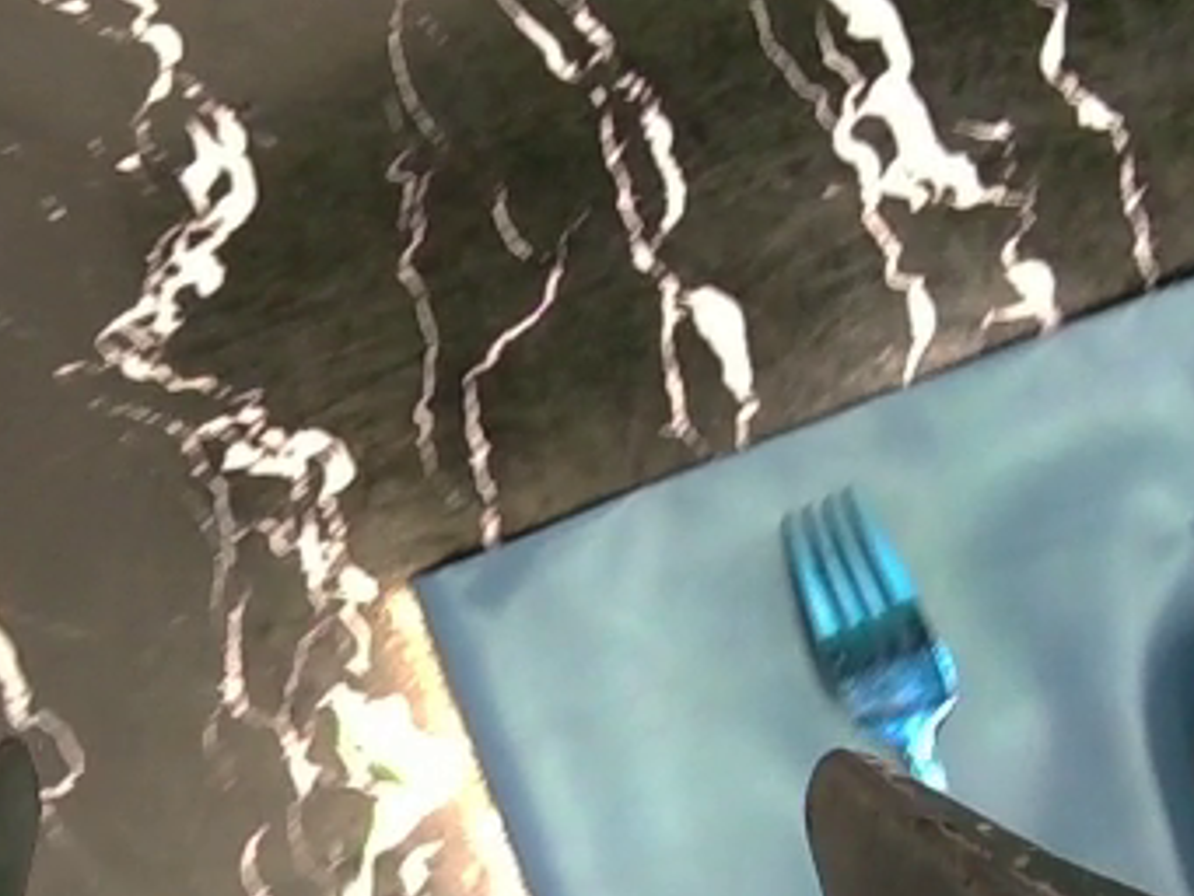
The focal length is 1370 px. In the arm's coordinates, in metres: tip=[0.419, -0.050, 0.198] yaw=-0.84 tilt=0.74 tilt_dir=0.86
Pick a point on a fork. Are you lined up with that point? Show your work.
Fork: at (873, 645)
Spot straight below the gripper: (516, 585)
Offset right in the picture ≈ 0.084 m
Offset up in the picture ≈ -0.011 m
Picture right, in the arm's axes = (cos(yaw), sin(yaw)) = (cos(-0.84), sin(-0.84)) = (0.667, -0.745)
Picture up, in the arm's axes = (-sin(yaw), cos(yaw)) = (0.745, 0.667)
Move = offset right × picture right + offset up × picture up = 0.084 × (0.667, -0.745) + (-0.011) × (0.745, 0.667) = (0.048, -0.070) m
Goal = tip + move = (0.419, -0.050) + (0.048, -0.070) = (0.467, -0.120) m
Length of the move = √(0.048² + (-0.070)²) = 0.085 m
Lined up (within 0.02 m)? 0.085 ≥ 0.02, so no
